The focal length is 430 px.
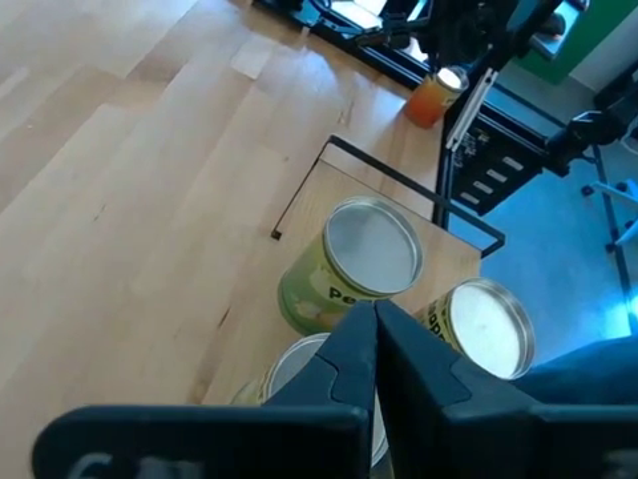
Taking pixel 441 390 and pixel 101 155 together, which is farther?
pixel 101 155

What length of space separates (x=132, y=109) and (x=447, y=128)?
535 millimetres

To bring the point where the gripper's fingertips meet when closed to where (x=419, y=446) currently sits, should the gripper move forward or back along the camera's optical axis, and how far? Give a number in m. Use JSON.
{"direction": "back", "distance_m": 0.043}

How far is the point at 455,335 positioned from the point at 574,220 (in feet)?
7.83

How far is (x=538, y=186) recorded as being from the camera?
2.27 metres

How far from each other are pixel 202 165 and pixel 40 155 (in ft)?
0.57

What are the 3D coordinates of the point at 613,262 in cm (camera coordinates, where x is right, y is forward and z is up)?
(155.4, 221.5, -12.2)

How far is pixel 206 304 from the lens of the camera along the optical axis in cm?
46.2

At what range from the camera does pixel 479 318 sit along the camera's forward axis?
27.0 centimetres

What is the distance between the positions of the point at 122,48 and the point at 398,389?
64.7 cm

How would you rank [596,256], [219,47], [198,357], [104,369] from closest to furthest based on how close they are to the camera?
[104,369] → [198,357] → [219,47] → [596,256]

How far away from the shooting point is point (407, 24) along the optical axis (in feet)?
2.35

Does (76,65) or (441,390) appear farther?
(76,65)

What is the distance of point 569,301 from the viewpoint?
6.328 ft

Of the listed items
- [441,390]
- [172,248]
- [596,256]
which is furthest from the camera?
[596,256]

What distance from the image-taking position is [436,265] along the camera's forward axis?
418mm

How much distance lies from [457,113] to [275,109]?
1.151 ft

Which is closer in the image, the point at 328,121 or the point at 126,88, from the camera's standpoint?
the point at 126,88

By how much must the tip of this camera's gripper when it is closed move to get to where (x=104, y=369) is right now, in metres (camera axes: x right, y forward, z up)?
(-0.208, 0.284, -0.098)

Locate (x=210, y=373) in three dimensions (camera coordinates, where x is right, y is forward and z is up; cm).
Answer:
(-10.8, 42.9, -13.3)

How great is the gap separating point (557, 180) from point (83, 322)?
100.54 inches

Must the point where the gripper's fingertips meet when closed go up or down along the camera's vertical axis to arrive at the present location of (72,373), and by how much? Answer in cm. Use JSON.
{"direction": "down", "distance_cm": 9.8}

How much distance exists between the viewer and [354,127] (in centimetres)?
70.0

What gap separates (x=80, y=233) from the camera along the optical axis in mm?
444

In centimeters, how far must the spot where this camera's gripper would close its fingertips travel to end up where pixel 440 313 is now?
17.4

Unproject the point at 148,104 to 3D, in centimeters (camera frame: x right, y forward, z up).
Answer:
(-21.9, 55.8, 17.4)

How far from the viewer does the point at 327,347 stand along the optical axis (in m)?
0.08
